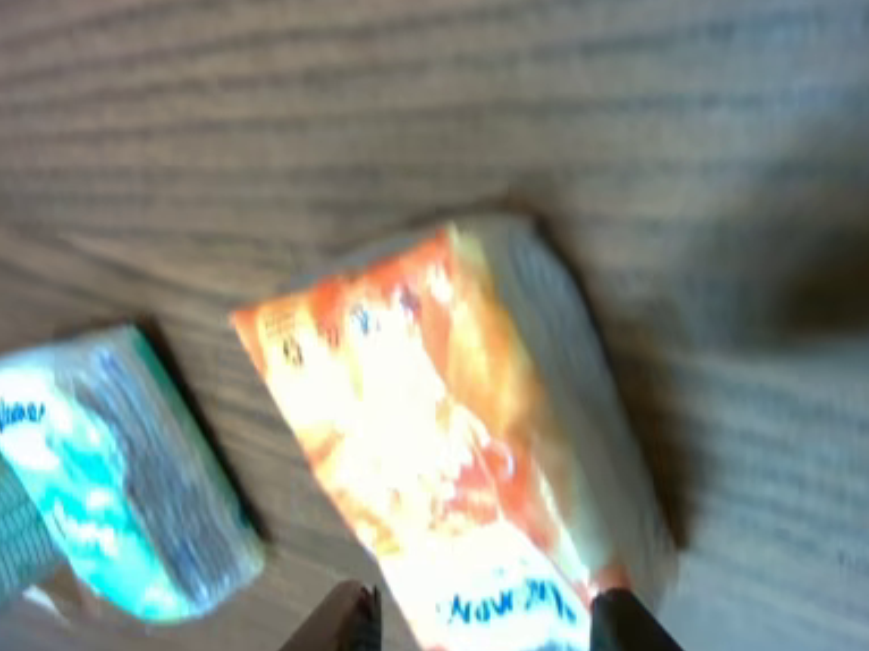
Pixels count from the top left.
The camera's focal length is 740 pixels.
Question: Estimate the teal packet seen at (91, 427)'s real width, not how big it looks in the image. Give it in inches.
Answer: 1.7 inches.

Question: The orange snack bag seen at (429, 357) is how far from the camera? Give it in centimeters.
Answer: 10.7 centimeters.

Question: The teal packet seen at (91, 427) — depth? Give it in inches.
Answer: 6.6 inches.

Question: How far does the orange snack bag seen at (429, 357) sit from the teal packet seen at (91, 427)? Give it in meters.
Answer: 0.105 meters.

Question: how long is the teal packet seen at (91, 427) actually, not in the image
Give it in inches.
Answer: 3.0 inches.

